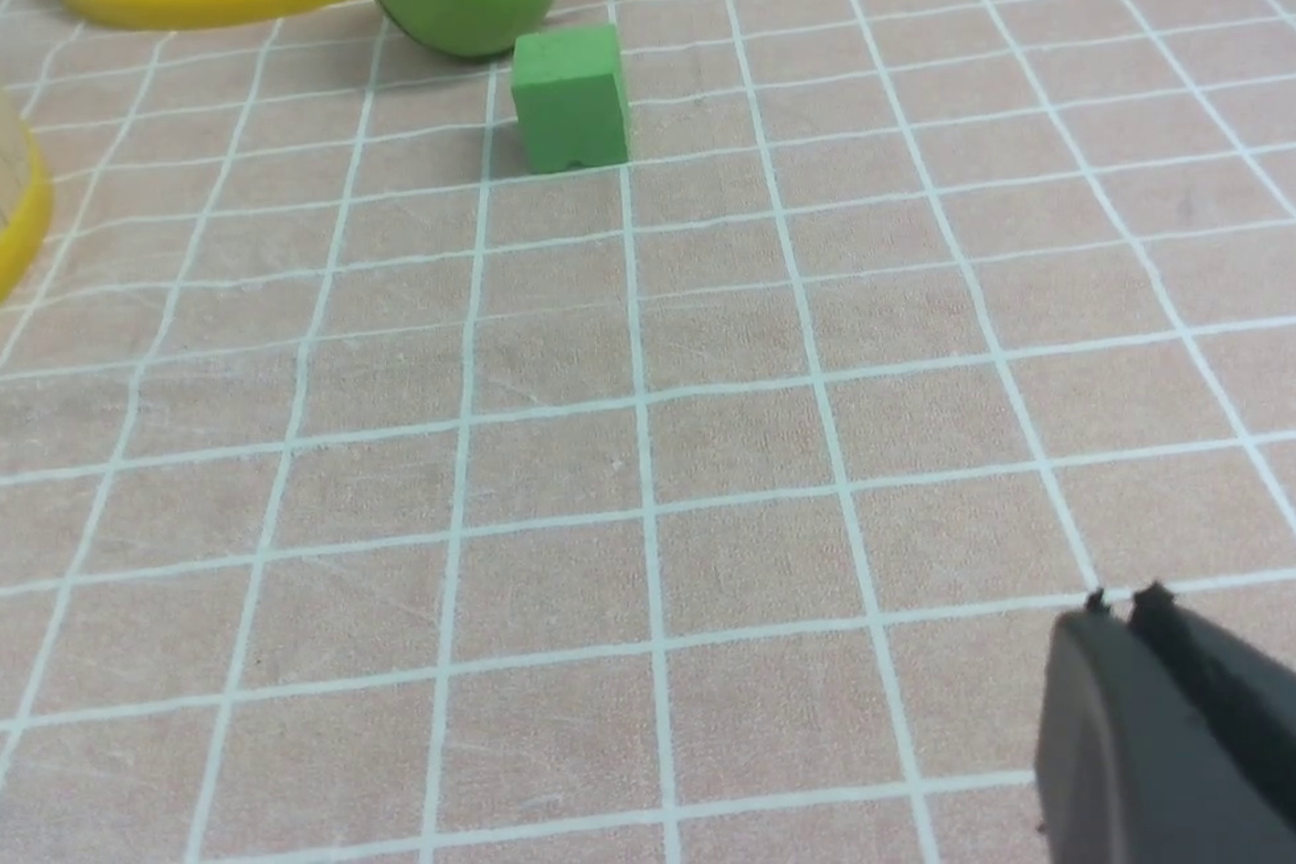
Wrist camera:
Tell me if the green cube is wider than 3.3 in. nope
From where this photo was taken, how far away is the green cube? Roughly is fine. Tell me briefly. About 16 in.
